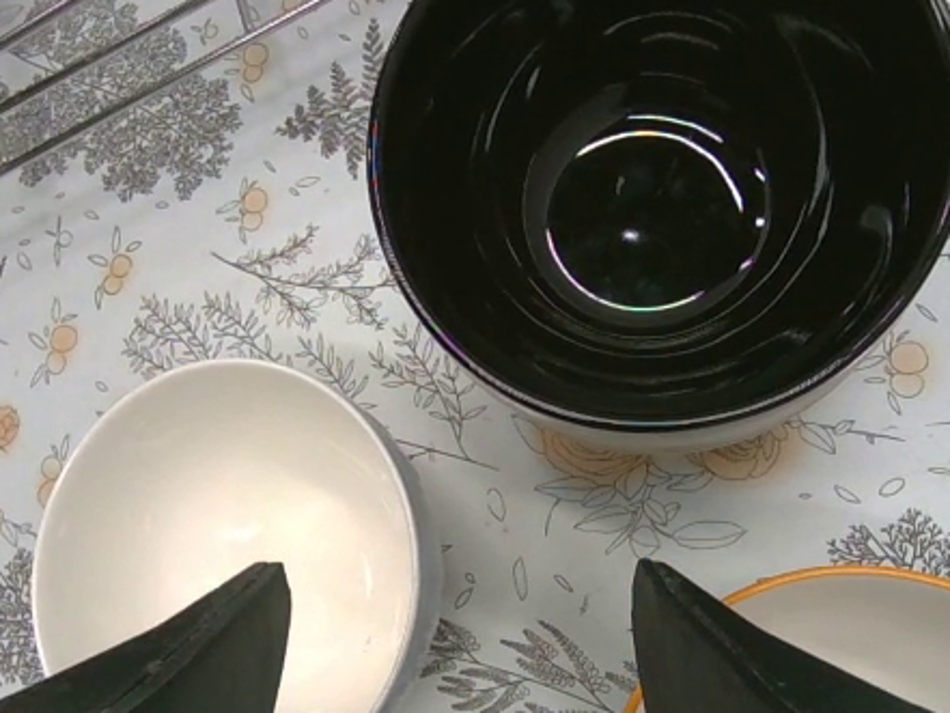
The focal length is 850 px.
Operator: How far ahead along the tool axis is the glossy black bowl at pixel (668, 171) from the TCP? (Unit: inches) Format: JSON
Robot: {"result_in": 4.1}
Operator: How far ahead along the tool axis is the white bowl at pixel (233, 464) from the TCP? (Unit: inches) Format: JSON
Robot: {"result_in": 3.7}
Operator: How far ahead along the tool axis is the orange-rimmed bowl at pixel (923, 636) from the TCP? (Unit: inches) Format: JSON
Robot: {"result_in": 0.6}
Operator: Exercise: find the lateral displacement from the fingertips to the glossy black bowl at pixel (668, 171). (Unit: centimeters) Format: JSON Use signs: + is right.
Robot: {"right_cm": 4.9}
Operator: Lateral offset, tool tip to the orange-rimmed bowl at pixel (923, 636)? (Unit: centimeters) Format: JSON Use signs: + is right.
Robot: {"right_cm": 10.8}
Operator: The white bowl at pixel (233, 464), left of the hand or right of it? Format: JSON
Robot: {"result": "left"}
